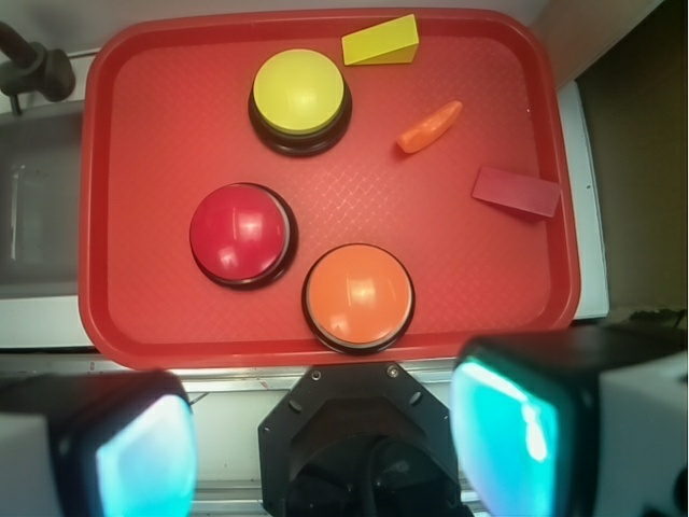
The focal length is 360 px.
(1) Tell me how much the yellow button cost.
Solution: I can't tell the yellow button's price from the photo.
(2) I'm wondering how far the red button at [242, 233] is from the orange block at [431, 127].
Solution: 17.3 centimetres.
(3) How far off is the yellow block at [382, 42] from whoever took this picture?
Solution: 29.6 centimetres.
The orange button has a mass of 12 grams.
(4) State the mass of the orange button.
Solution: 12 grams
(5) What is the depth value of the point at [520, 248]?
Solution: 29.9 centimetres.
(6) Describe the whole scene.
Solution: A red tray holds three round buttons with black bases, coloured yellow, red and orange. Near them are a yellow wedge-shaped block, a reddish block and a small orange tapered object. Dark gripper parts with bluish-green glowing surfaces show at the bottom, and part of a grey basin is at the left.
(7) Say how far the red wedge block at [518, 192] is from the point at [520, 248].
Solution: 4.8 centimetres.
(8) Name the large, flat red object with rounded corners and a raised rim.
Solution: A red tray
